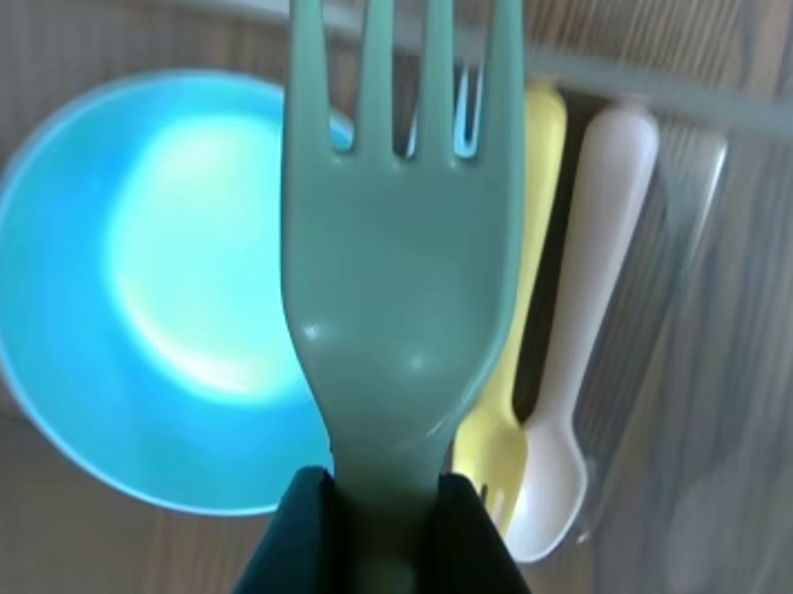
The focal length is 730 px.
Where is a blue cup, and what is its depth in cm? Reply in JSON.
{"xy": [130, 252], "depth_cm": 22.7}
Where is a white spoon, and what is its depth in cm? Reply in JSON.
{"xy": [615, 156], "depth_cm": 21.8}
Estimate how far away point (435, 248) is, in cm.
9.1
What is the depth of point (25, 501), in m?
0.293
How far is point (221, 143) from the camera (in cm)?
21.5
